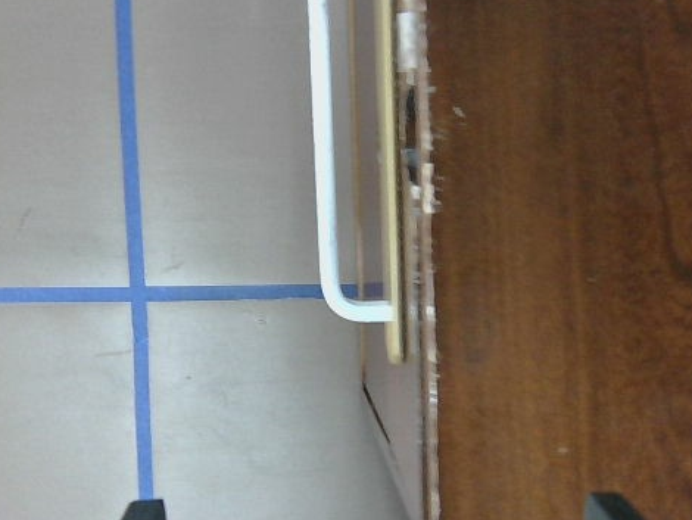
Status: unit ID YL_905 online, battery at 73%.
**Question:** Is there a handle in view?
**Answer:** Yes, there is.

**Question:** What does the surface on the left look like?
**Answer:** It is a plain, light grey surface with a few faint scuffs.

**Question:** Depth reading at the point at (666, 195)?
**Answer:** 26.1 centimetres

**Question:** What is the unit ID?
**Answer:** The unit ID is YL_905.

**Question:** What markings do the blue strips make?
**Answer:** The blue strips cross each other at right angles, like part of a grid.

